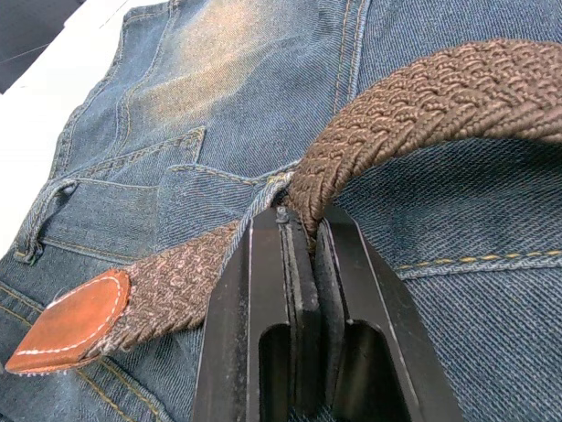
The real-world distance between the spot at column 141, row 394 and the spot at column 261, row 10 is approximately 22.5 centimeters.
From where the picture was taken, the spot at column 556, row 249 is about 7.7 centimeters away.
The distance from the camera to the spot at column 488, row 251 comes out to 8.3 centimeters.
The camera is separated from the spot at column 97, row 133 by 27.0 centimeters.
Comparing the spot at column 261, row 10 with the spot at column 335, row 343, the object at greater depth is the spot at column 261, row 10.
